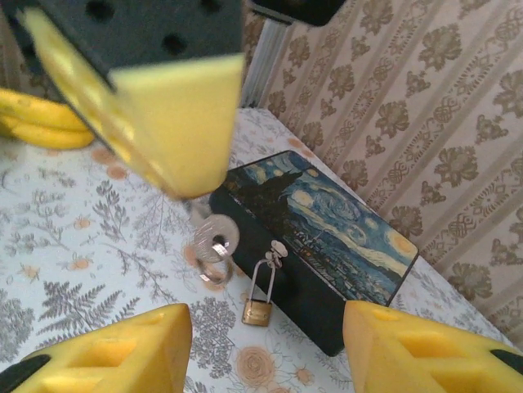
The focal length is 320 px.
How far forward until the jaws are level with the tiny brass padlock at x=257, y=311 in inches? Around 7.6 inches.
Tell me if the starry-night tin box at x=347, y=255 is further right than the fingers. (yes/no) Yes.
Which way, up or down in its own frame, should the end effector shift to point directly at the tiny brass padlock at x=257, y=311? Down.
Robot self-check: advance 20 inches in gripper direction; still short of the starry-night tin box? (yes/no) No.
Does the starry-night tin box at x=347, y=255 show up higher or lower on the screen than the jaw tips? Higher.
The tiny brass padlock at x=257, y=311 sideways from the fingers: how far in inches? Left 0.3 inches.
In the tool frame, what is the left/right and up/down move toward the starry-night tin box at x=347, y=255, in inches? Right 3.8 inches, down 5.8 inches.
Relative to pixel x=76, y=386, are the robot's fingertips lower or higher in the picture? Higher.
